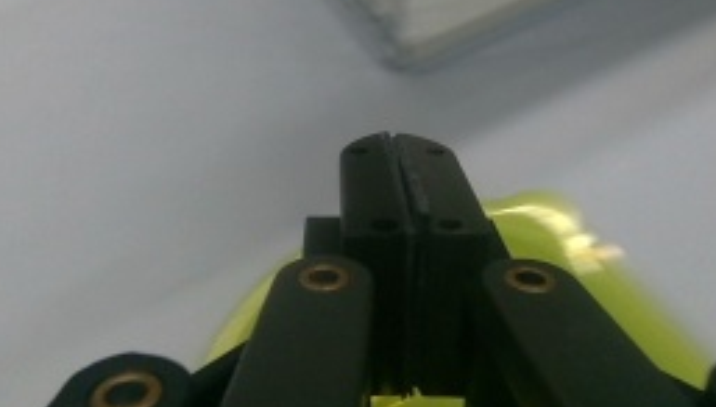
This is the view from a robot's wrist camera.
At what distance from the camera does the spot at pixel column 656, row 90 appear? Round it.

about 9 in

What's the range from the camera to the spot at pixel column 318, row 285? Round it.

about 3 in

Between the spot at pixel column 656, row 90 and the spot at pixel column 321, row 165, what's the distance? Round it.

about 5 in

The spot at pixel column 438, row 4 — depth? Round it.

about 9 in

Camera-wise, the spot at pixel column 229, row 165 or the spot at pixel column 486, row 352, which is closer?

the spot at pixel column 486, row 352

Find the real distance, not the image one, between the spot at pixel column 318, row 285 and the spot at pixel column 438, row 4. Round it.

about 7 in

